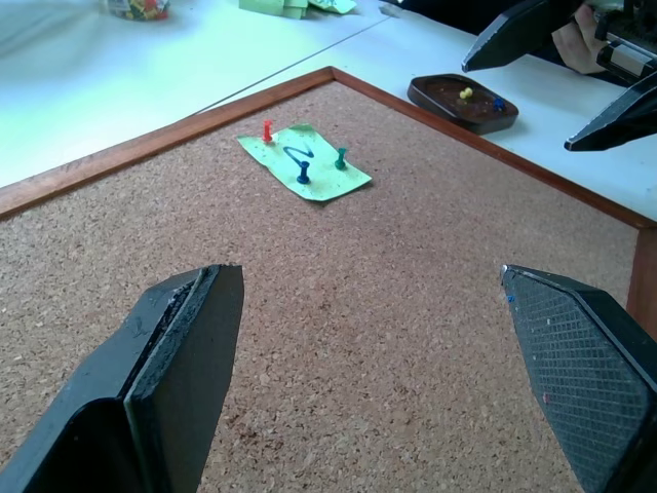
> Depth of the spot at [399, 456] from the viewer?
Around 5.7 inches
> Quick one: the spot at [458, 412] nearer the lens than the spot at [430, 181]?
Yes
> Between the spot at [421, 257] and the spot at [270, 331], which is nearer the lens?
The spot at [270, 331]
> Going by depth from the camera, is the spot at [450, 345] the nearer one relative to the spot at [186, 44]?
Yes
